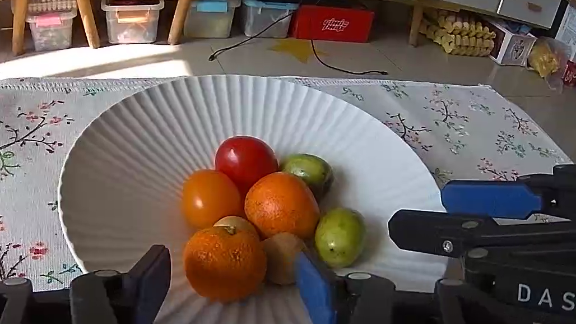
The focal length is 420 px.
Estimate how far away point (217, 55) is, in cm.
111.7
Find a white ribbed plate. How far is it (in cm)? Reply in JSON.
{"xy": [112, 170], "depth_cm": 22.0}
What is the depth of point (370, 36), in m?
1.356
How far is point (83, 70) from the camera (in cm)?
98.7
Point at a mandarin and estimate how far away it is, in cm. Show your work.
Position in the image: (225, 263)
Edge pixels: (188, 281), (262, 243)
Apparent size = √((262 - 188)² + (281 - 243)²) = 83 px
Physical size ≈ 3.5 cm
Distance from the camera = focal length · physical size / apparent size = 420 · 3.5 / 83 = 17.7 cm
